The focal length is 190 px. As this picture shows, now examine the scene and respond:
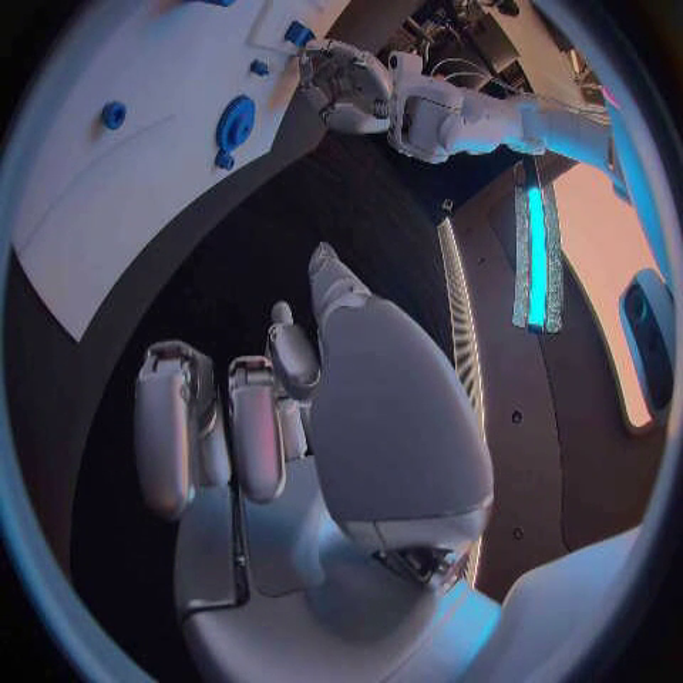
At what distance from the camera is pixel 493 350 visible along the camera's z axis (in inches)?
48.64

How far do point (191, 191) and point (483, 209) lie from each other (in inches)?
112.05

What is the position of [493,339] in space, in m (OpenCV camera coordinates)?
(1.286, -0.013, 1.266)

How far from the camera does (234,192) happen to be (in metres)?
0.30

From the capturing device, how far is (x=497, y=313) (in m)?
1.30

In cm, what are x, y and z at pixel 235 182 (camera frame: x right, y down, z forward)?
(-18.5, -23.3, 27.7)

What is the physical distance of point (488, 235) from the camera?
1.61 metres

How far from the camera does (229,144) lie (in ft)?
0.55

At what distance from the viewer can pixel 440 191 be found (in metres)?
2.19

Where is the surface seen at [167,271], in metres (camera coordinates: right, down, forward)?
(-0.260, -0.086, 0.218)

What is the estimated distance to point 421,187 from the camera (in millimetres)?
2239

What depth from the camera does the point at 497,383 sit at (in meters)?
1.12

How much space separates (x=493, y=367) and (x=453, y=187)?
84.68 inches

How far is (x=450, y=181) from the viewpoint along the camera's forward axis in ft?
6.72
